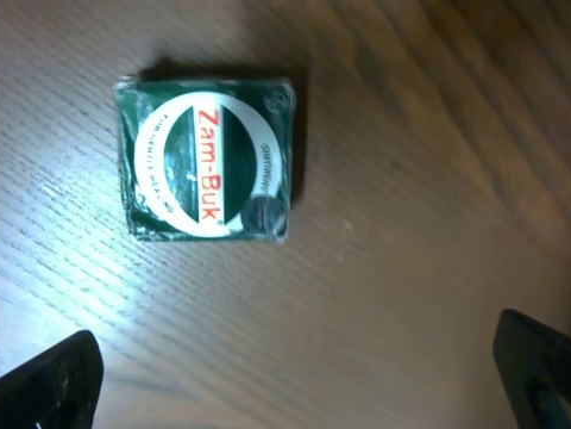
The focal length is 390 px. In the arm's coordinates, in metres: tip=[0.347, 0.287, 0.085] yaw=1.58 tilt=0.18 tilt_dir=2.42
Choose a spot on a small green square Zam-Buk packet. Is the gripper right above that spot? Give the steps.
Small green square Zam-Buk packet: pixel (206, 161)
Going straight down, the gripper lands at: (263, 230)
Offset right in the picture: about -0.022 m
Offset up in the picture: about 0.038 m
Picture right, in the arm's axes = (cos(yaw), sin(yaw)) = (cos(1.58), sin(1.58)) = (-0.009, 1.000)
Picture up, in the arm's axes = (-sin(yaw), cos(yaw)) = (-1.000, -0.009)
Move = offset right * picture right + offset up * picture up = -0.022 * (-0.009, 1.000) + 0.038 * (-1.000, -0.009) = (-0.038, -0.022) m
New position = tip + move = (0.347, 0.287) + (-0.038, -0.022) = (0.309, 0.265) m
Distance to move = sqrt((-0.038)^2 + (-0.022)^2) = 0.044 m
Lined up (within 0.02 m)? 0.044 >= 0.02, so no
